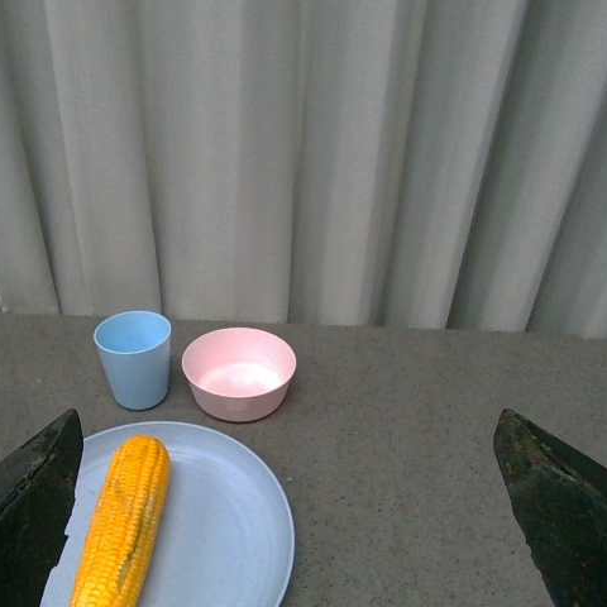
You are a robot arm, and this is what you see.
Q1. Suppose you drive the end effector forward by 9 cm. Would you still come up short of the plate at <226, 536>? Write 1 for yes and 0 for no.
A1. 1

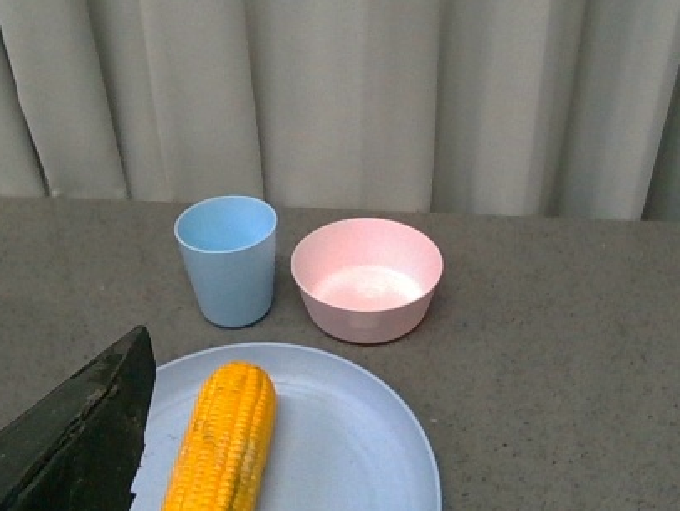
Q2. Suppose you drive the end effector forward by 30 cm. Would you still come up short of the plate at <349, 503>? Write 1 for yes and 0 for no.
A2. 0

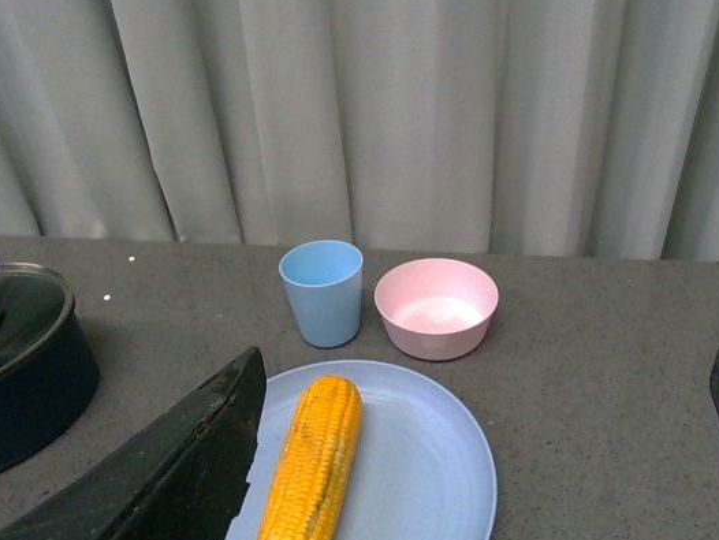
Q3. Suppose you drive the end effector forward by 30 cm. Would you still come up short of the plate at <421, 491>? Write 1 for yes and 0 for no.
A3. 0

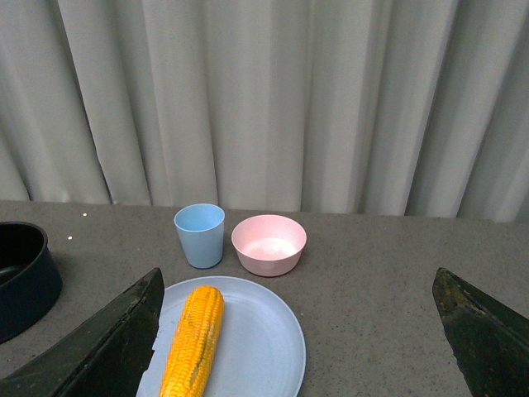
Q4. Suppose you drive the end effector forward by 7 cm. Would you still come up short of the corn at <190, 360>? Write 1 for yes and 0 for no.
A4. 1

